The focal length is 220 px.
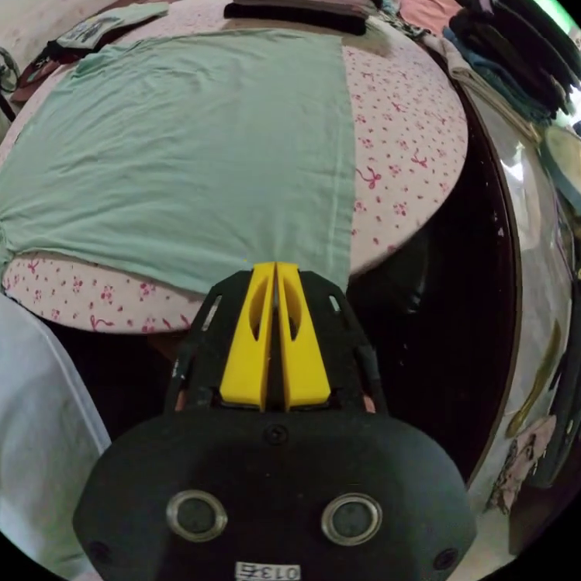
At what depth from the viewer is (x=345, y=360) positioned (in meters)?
0.07

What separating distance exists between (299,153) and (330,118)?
0.280ft

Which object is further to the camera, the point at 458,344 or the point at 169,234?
the point at 458,344

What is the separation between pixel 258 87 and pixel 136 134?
0.19m

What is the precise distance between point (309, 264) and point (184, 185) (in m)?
0.16

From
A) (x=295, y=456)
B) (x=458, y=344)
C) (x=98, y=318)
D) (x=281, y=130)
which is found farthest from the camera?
(x=458, y=344)

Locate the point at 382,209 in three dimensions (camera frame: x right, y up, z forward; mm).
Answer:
(104, 88, 220)

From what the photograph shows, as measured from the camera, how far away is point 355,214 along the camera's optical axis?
0.707ft

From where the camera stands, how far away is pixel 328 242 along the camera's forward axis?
20.6 centimetres

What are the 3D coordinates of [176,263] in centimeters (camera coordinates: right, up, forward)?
(-10.9, 2.4, 18.9)

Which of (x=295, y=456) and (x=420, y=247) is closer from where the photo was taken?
(x=295, y=456)

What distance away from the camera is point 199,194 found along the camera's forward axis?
7.80 inches

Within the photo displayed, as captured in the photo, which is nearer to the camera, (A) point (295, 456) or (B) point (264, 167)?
(A) point (295, 456)

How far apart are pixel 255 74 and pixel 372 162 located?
0.24 m

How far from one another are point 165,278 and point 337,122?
28.2 cm

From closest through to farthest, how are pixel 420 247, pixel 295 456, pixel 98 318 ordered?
pixel 295 456 → pixel 98 318 → pixel 420 247

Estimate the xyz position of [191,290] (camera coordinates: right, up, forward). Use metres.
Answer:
(-0.091, -0.001, 0.189)

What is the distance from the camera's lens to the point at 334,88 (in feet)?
0.79

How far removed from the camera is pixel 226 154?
0.21 m

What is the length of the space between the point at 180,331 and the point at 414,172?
33.6 centimetres

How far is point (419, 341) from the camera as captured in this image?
531mm

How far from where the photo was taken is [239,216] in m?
0.20

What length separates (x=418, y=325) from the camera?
0.57 metres
